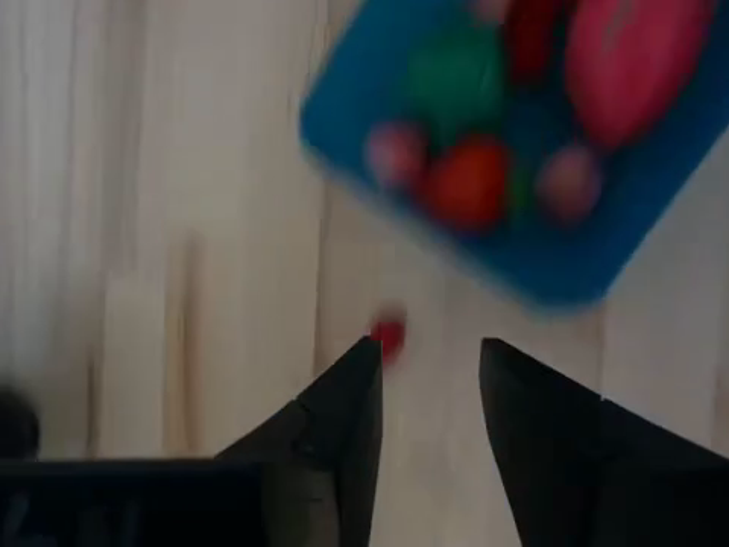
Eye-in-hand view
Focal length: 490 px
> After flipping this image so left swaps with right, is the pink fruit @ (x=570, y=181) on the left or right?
left
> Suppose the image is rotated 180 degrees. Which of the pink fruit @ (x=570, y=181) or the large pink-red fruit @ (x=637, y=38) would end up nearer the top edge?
the pink fruit
